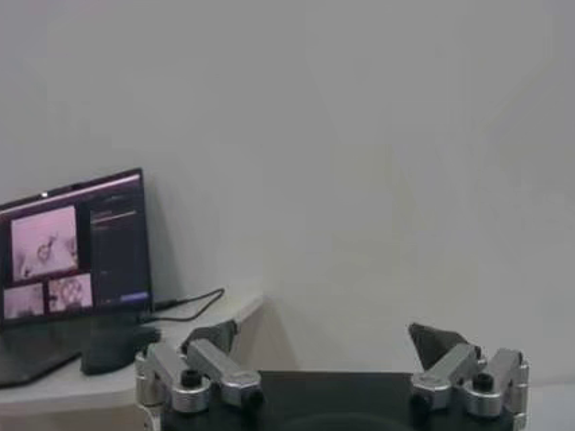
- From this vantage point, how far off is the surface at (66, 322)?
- 31.4 inches
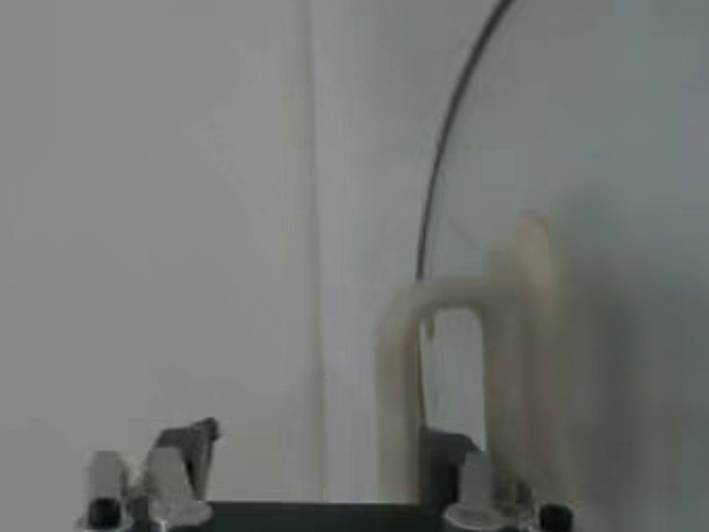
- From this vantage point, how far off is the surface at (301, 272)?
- 22.5 inches
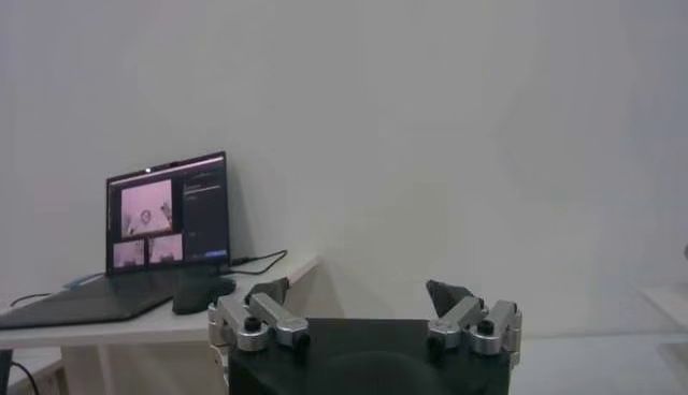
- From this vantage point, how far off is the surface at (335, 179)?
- 29.3 inches
